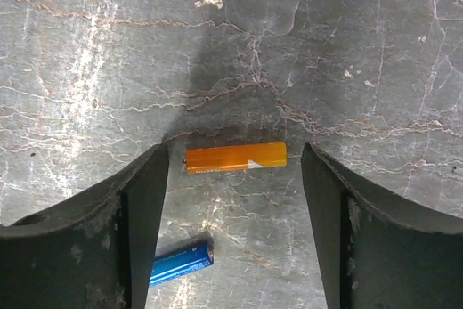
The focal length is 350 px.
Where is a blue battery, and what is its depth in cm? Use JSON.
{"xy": [196, 257], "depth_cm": 15.8}
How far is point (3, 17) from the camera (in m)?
0.135
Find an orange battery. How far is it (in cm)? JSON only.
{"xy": [264, 155], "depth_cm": 14.6}
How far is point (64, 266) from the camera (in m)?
0.060
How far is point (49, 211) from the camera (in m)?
0.082
